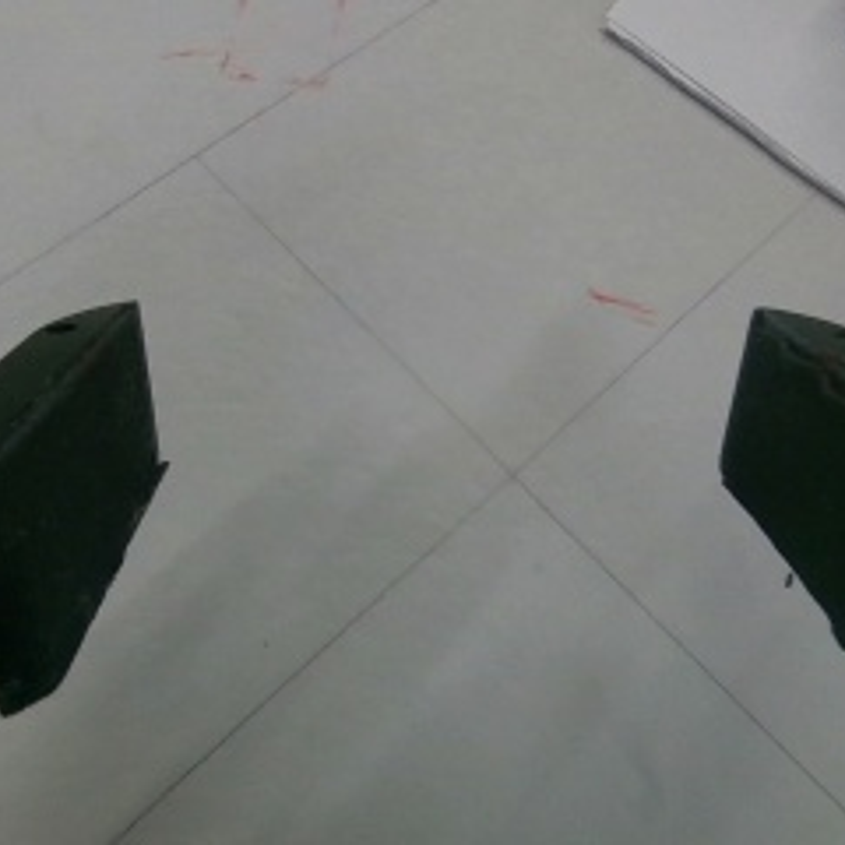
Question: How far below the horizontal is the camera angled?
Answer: 69 degrees

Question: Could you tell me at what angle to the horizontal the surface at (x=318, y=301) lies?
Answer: 0 degrees

